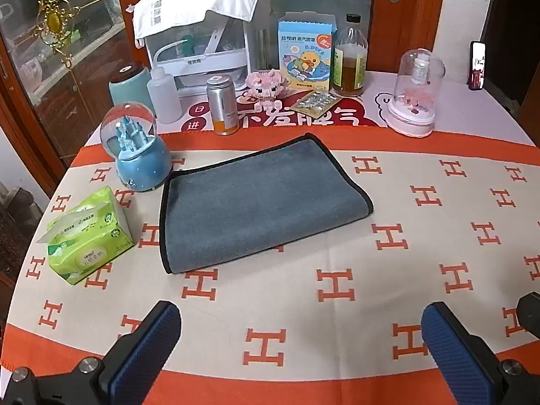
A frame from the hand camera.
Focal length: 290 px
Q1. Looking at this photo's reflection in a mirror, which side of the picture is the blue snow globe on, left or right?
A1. right

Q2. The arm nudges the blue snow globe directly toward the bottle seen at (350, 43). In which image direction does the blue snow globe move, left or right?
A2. right

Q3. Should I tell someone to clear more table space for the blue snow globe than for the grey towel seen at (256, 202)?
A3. no

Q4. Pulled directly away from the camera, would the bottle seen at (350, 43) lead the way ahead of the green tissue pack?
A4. yes

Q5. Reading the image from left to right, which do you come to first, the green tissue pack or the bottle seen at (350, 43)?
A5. the green tissue pack

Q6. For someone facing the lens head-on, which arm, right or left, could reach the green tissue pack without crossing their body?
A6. right

